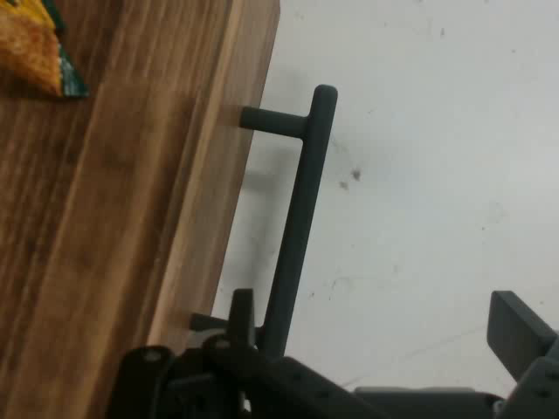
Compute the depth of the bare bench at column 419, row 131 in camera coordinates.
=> about 38.4 cm
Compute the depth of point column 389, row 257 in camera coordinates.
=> about 37.1 cm
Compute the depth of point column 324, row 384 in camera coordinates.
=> about 10.7 cm
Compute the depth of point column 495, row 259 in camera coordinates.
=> about 36.5 cm
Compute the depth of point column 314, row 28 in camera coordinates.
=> about 40.4 cm
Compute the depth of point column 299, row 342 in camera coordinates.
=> about 36.6 cm
